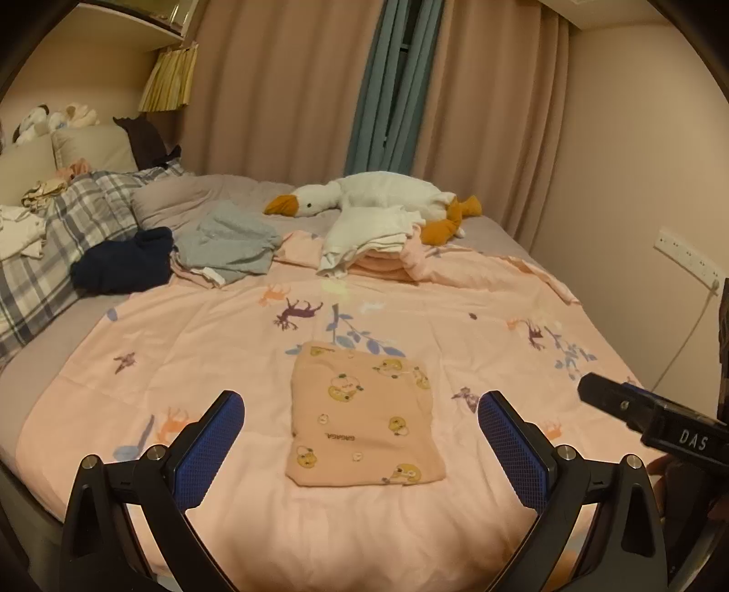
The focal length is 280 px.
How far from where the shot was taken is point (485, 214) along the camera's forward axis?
4.940ft

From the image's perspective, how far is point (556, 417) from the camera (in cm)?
40.7

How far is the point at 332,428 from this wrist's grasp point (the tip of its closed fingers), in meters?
0.23

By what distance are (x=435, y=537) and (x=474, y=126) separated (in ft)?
5.65

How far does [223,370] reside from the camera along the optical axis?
1.305 feet

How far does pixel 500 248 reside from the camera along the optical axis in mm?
1121

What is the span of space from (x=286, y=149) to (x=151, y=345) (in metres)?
1.31

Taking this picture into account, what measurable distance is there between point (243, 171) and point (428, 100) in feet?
3.54

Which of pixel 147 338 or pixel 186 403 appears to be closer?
pixel 186 403

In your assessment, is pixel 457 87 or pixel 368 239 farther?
pixel 457 87

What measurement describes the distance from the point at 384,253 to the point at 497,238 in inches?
32.21

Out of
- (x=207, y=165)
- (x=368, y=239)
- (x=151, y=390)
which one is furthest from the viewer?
(x=207, y=165)

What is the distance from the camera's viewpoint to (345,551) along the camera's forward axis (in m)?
0.21

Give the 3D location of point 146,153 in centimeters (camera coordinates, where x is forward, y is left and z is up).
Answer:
(86.7, 102.4, 75.6)

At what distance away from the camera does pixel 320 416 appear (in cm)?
33.4

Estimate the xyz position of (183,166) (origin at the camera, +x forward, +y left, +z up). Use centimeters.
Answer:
(122.7, 104.7, 85.4)

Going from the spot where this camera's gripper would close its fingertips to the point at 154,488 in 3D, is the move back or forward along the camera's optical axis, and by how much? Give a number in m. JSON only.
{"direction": "back", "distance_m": 0.083}

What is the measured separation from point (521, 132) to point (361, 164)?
100.4 centimetres

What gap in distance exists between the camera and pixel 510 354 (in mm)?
558

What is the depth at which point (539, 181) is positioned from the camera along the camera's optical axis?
1.39 meters

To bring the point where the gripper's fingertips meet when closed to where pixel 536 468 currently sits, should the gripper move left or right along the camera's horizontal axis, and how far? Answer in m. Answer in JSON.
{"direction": "right", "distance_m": 0.051}

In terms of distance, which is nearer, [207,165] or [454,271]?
[454,271]

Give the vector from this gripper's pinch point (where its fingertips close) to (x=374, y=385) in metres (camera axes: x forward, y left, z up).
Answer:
(0.261, -0.017, -0.068)

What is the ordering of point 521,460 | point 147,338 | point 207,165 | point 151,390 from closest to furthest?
point 521,460 < point 151,390 < point 147,338 < point 207,165

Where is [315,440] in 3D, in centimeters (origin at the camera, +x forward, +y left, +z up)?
(31.1, 5.7, -15.3)

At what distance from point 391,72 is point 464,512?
1.69 metres

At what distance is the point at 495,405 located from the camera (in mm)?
95
